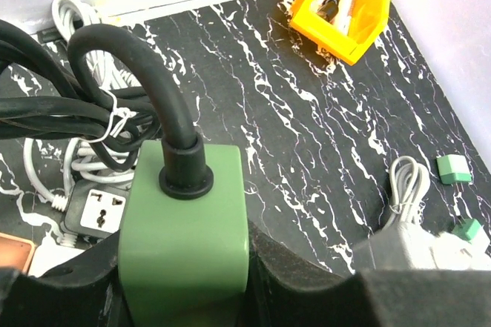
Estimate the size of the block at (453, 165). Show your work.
Real size ≈ 4.7 cm
Endpoints: (452, 154), (455, 182)
Apparent size = √((455 − 452)² + (182 − 154)²) = 28 px
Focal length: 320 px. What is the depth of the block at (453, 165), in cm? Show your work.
Depth = focal length × real size ÷ apparent size = 320 × 4.7 ÷ 28 = 53.7 cm
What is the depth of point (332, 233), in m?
0.43
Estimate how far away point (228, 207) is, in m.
0.09
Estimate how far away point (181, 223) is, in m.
0.09
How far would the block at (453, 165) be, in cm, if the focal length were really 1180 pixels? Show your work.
Depth = focal length × real size ÷ apparent size = 1180 × 4.7 ÷ 28 = 198.1 cm
